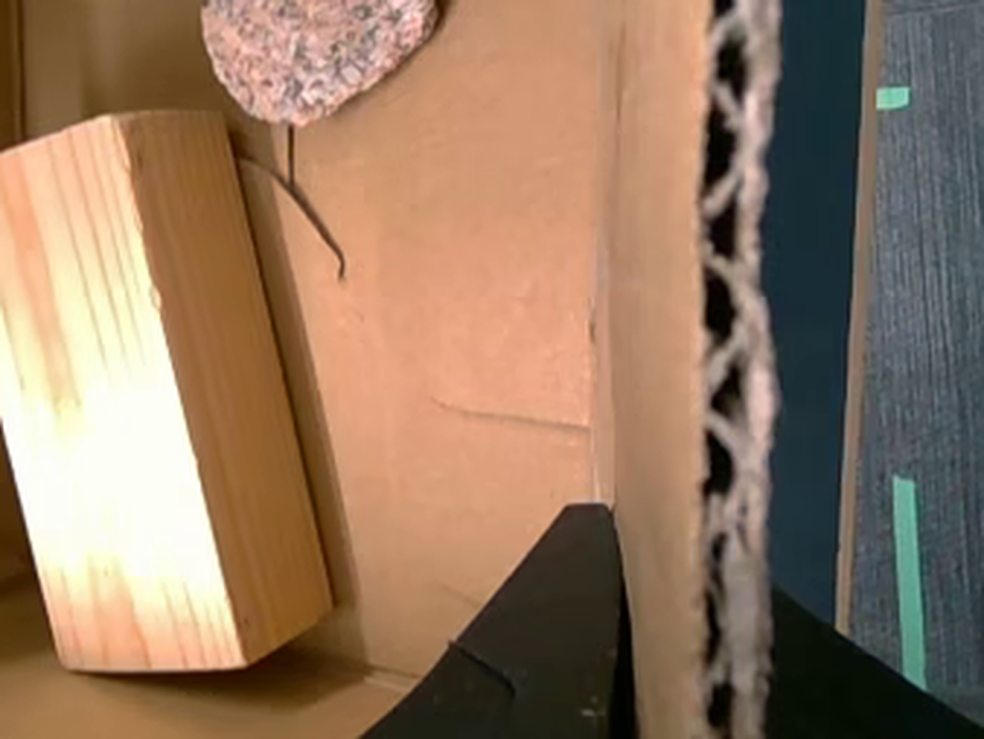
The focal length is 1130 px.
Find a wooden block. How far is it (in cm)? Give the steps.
Position in the image: (106, 240)
Edge pixels: (78, 127), (203, 668)
Apparent size = √((203 - 78)² + (668 - 127)²) = 555 px
Physical size ≈ 12.1 cm
Depth = focal length · physical size / apparent size = 1130 · 12.1 / 555 = 24.6 cm
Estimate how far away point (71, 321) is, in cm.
24.9
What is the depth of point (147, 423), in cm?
24.4
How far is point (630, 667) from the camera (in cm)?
8.0
